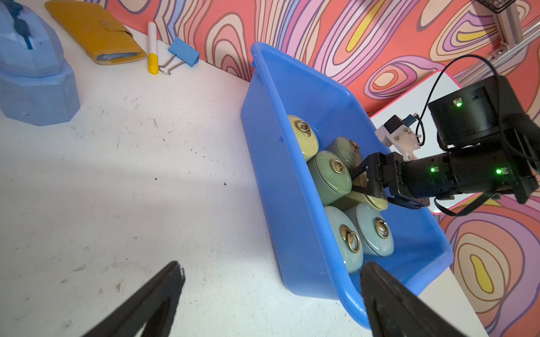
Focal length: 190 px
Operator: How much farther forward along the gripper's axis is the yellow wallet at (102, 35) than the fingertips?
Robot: 27.6 cm
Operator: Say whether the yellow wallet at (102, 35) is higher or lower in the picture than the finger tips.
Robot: higher
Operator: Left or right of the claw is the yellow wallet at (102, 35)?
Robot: left
